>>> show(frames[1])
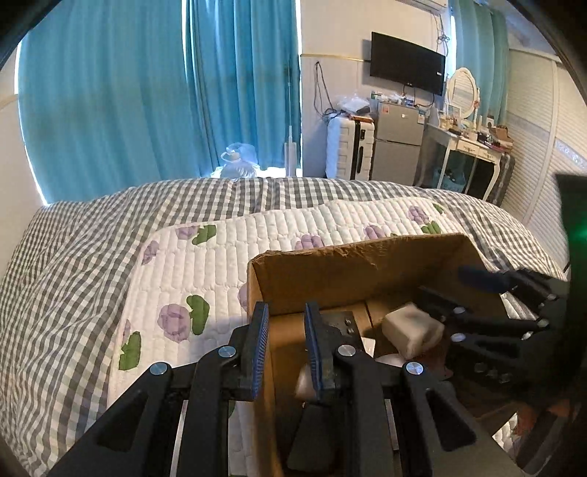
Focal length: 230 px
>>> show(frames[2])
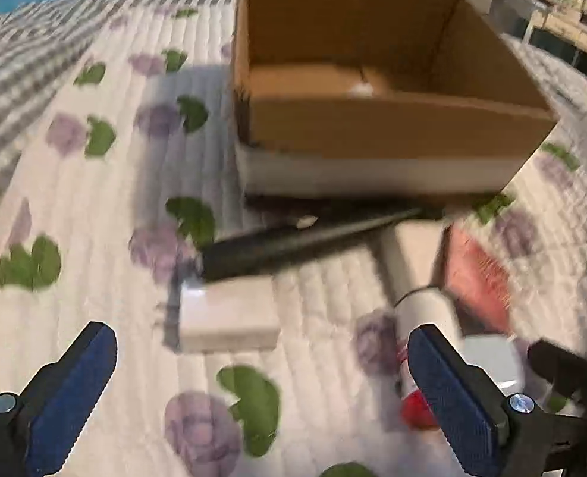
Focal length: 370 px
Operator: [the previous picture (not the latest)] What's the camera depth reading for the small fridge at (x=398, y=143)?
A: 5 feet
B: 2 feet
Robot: A
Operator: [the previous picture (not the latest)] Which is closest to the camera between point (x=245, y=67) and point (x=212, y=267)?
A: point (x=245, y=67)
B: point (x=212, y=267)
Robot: B
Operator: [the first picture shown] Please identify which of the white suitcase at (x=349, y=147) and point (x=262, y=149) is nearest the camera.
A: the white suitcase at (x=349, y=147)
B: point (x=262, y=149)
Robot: A
